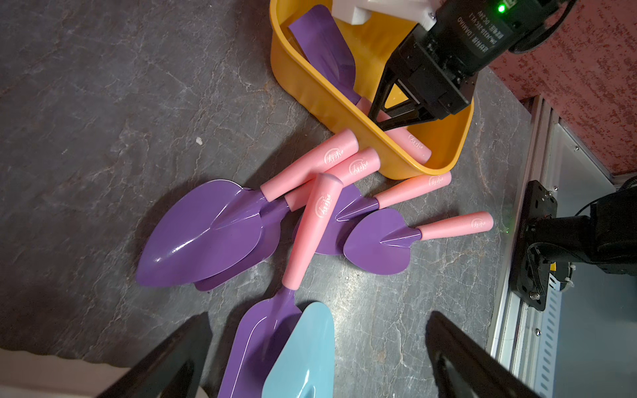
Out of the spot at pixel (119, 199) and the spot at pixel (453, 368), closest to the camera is the spot at pixel (453, 368).
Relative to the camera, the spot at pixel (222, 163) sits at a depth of 0.222 metres.
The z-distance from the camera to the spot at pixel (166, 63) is 0.220 metres.
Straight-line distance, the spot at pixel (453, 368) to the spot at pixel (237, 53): 0.300 metres.
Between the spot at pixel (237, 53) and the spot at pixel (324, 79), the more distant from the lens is the spot at pixel (237, 53).
